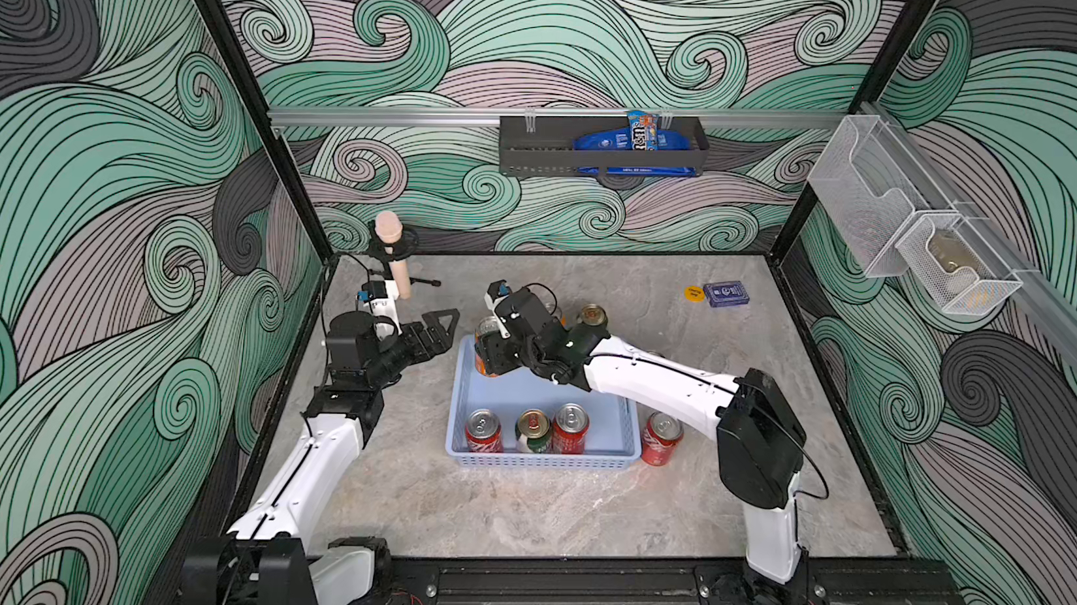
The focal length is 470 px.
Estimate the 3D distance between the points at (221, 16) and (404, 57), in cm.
30.8
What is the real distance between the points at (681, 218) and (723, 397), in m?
0.780
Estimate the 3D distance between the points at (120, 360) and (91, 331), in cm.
5.9
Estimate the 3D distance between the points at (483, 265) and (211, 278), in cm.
58.3
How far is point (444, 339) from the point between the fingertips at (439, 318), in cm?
10.1
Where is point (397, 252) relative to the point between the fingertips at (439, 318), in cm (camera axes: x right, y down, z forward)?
-10.1, -12.3, 9.8
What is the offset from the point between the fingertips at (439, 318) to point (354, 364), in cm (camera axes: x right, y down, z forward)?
-7.2, 4.9, -20.3
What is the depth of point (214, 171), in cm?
84.5
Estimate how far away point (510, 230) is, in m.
1.221
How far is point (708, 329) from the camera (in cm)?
108.9
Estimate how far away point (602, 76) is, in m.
0.928
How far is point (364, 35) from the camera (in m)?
0.872
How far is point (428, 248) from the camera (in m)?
1.257
